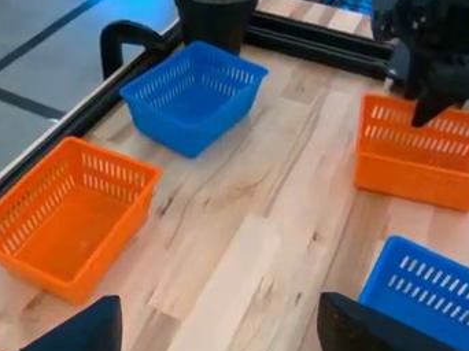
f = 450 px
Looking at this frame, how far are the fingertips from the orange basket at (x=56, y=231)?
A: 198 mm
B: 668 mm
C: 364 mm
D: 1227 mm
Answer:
C
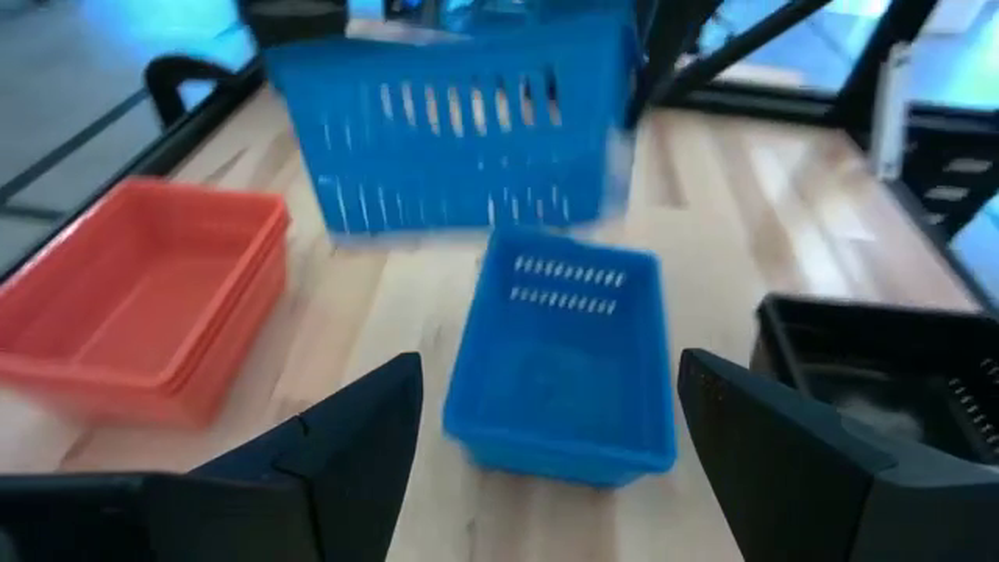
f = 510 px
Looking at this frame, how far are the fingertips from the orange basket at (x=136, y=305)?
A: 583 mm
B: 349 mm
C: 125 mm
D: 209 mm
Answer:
B
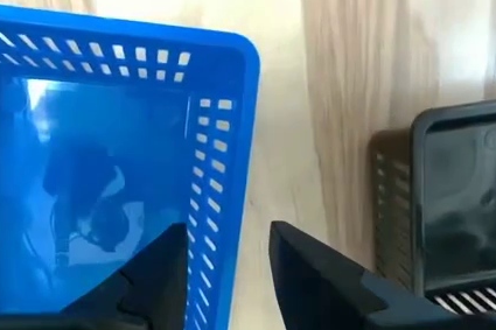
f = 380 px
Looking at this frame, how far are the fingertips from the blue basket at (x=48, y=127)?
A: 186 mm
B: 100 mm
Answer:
B
